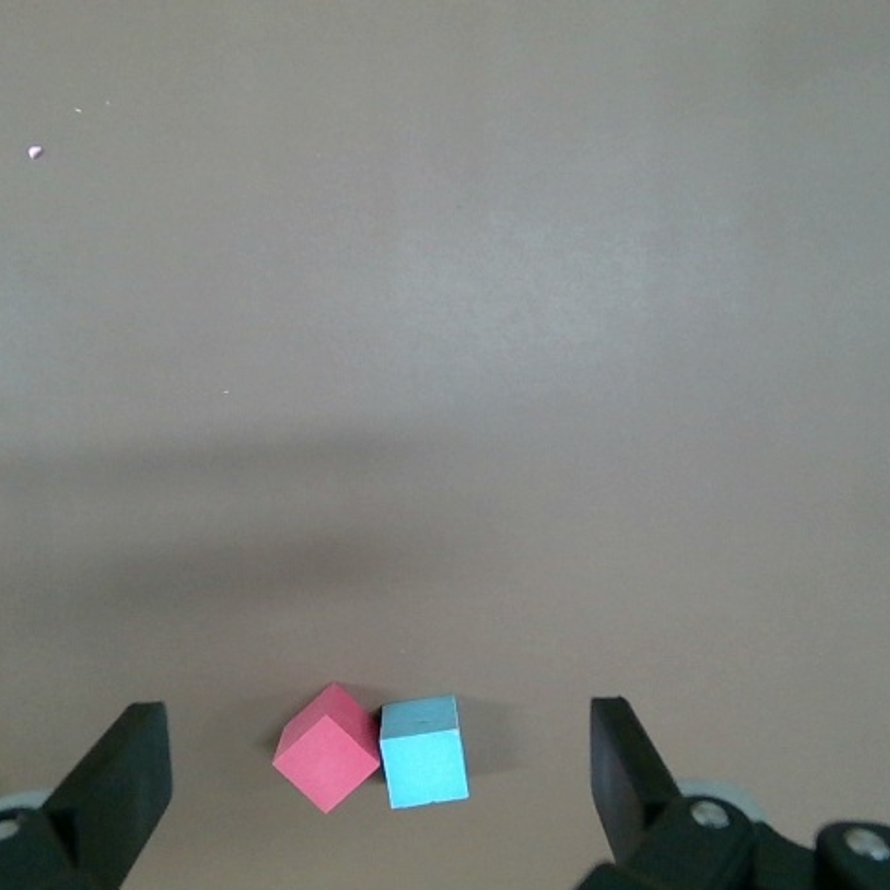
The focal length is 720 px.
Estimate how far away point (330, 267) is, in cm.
55.8
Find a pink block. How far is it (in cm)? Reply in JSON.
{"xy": [327, 751], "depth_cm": 54.8}
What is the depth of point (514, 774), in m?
0.615
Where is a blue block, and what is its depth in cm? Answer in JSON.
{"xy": [418, 733], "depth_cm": 55.7}
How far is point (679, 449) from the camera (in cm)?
58.3
